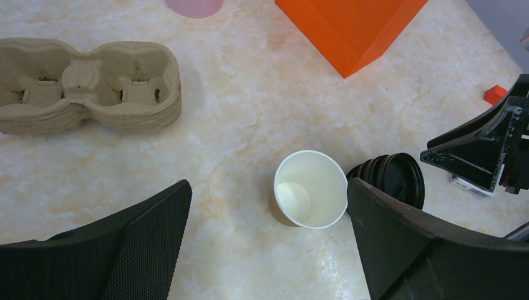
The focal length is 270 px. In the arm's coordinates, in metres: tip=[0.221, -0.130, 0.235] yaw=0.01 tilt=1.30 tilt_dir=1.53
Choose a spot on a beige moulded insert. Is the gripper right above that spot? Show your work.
Beige moulded insert: at (113, 84)
Going straight down, the gripper lands at: (235, 235)
Gap right in the image: about -0.167 m
Gap up in the image: about 0.170 m
Image right, in the arm's axes = (cos(yaw), sin(yaw)) = (cos(0.01), sin(0.01)) = (1.000, 0.010)
Image up, in the arm's axes = (-sin(yaw), cos(yaw)) = (-0.010, 1.000)
Move = gap right * image right + gap up * image up = -0.167 * (1.000, 0.010) + 0.170 * (-0.010, 1.000) = (-0.169, 0.168) m
Goal = tip + move = (0.221, -0.130) + (-0.169, 0.168) = (0.052, 0.038) m
Length of the move = sqrt((-0.169)^2 + 0.168^2) = 0.238 m
Lined up (within 0.02 m)? 0.238 >= 0.02, so no
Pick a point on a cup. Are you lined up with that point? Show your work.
Cup: at (307, 199)
Going straight down, the gripper lands at: (235, 235)
Gap right in the image: about 0.101 m
Gap up in the image: about 0.051 m
Image right, in the arm's axes = (cos(yaw), sin(yaw)) = (cos(0.01), sin(0.01)) = (1.000, 0.010)
Image up, in the arm's axes = (-sin(yaw), cos(yaw)) = (-0.010, 1.000)
Move = gap right * image right + gap up * image up = 0.101 * (1.000, 0.010) + 0.051 * (-0.010, 1.000) = (0.100, 0.052) m
Goal = tip + move = (0.221, -0.130) + (0.100, 0.052) = (0.321, -0.078) m
Length of the move = sqrt(0.100^2 + 0.052^2) = 0.113 m
Lined up (within 0.02 m)? 0.113 >= 0.02, so no
